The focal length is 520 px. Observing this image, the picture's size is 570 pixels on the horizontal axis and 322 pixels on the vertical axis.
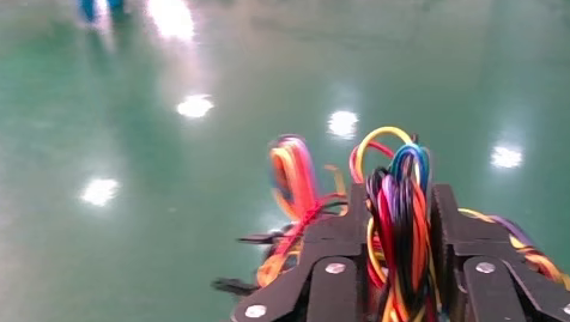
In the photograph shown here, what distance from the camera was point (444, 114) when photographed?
2.343m

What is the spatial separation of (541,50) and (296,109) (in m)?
1.509

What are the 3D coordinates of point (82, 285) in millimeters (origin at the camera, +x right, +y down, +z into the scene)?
(-608, 383, 1678)

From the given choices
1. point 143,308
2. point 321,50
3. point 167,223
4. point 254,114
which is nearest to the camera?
point 143,308

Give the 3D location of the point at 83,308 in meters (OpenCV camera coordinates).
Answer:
(-0.582, 0.435, 1.610)

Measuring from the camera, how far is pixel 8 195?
2068 mm

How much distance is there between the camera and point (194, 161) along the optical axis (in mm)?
2133

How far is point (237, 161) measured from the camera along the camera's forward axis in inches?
82.95

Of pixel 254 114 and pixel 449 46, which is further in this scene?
pixel 449 46

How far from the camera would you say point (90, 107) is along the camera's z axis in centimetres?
254.5

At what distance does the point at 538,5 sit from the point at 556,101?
52.75 inches

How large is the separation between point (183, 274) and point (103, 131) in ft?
3.174

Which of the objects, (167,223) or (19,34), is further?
(19,34)

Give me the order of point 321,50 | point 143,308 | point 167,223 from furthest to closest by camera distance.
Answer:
point 321,50, point 167,223, point 143,308

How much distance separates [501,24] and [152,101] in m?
2.142

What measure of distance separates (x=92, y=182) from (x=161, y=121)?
44.6 centimetres

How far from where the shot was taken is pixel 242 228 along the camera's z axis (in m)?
1.800

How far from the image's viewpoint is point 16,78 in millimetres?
2824

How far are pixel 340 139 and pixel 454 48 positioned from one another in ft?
3.756

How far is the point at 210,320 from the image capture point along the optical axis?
1.507m

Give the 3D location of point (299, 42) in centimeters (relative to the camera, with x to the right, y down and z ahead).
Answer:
(9.8, -67.3, 305.1)

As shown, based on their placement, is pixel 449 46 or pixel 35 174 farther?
pixel 449 46

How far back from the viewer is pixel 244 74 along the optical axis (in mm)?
2728
